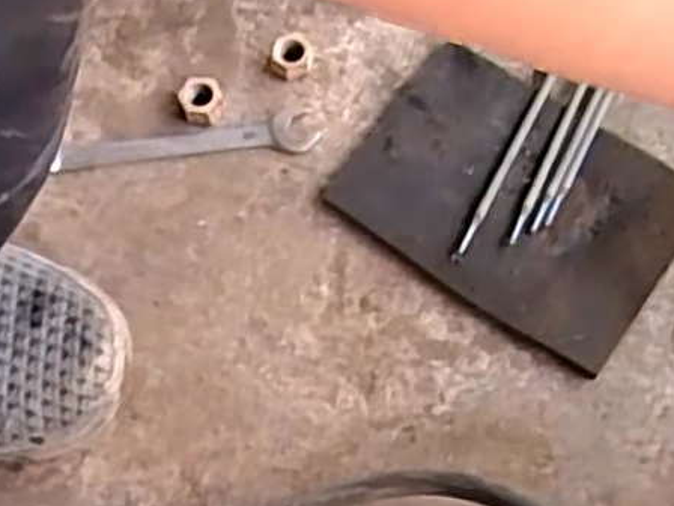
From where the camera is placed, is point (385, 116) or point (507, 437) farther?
point (385, 116)

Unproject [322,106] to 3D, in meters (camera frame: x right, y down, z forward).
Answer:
(-0.007, -0.080, 0.565)

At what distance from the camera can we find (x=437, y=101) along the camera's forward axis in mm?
556

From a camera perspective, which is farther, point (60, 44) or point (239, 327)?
point (239, 327)

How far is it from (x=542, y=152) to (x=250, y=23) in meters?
0.18

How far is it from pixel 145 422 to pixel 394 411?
123mm

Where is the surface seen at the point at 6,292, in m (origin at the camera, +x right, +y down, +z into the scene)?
(-0.152, 0.019, 0.492)

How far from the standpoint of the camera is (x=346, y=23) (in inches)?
22.60

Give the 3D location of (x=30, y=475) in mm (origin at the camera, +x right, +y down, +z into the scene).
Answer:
(-145, 106, 503)

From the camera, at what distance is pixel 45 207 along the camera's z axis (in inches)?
21.66

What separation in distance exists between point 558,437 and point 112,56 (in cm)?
31.8

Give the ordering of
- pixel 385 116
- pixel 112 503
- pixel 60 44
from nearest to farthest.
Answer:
1. pixel 60 44
2. pixel 112 503
3. pixel 385 116

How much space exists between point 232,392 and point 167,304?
57mm

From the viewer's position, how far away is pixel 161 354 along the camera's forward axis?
0.52 meters

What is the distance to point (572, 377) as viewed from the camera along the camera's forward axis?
1.675 feet

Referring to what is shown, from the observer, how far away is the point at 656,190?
0.53 metres

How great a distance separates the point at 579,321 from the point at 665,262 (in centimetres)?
5.7

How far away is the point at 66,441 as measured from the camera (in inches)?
18.94

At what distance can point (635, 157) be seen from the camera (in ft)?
1.77

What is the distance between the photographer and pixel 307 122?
561 millimetres

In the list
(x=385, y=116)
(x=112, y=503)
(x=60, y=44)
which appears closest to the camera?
(x=60, y=44)

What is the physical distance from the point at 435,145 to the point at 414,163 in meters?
0.02
